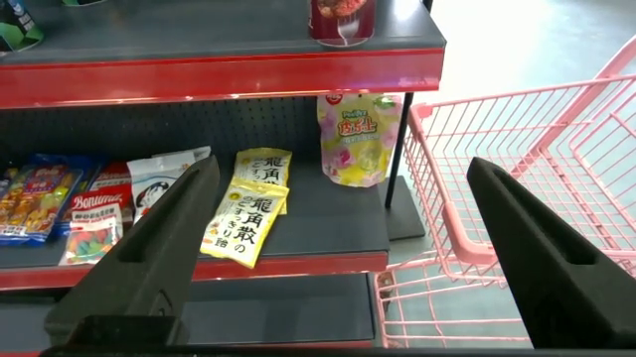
pink-green pouch in frame - YES
the yellow pack at (248,207) camera range - 67 centimeters
cart position in the image - (455,232)
camera proximity the point at (235,155) vs the point at (39,41) - the point at (39,41)
